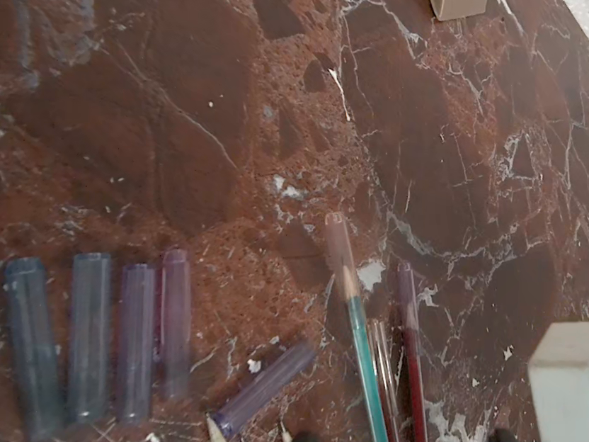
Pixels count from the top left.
the surface at (184, 350) depth from viewpoint ... 18.2 centimeters
greater camera distance (the surface at (126, 398), the surface at (415, 273)) ... the surface at (415, 273)
the surface at (464, 16) camera range ... 33.7 centimeters
